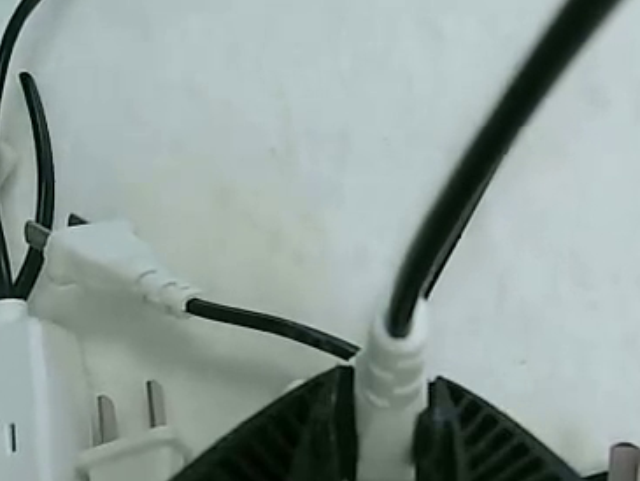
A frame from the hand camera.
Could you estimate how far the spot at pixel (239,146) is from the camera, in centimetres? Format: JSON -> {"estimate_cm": 22.0}
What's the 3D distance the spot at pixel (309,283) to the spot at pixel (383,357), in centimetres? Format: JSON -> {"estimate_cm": 7.8}
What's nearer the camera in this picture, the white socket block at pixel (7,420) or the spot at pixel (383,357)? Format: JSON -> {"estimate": "spot at pixel (383,357)"}
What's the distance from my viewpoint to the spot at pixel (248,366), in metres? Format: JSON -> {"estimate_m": 0.196}
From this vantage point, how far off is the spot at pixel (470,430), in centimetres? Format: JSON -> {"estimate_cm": 11.8}
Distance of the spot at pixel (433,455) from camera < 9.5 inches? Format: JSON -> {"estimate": true}
